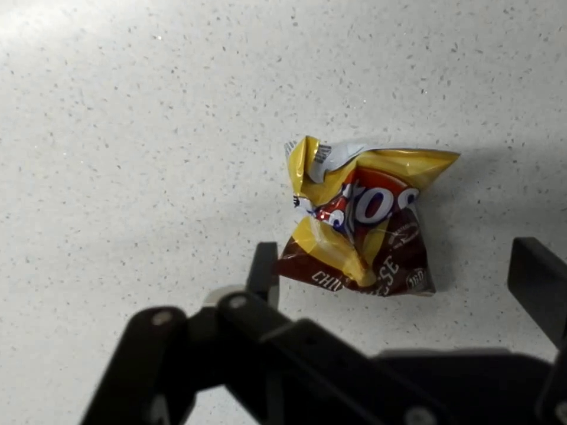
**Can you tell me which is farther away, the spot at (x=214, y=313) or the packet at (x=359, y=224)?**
packet at (x=359, y=224)

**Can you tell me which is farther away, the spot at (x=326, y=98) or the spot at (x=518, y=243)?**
spot at (x=326, y=98)

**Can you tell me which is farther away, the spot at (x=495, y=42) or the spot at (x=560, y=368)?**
spot at (x=495, y=42)

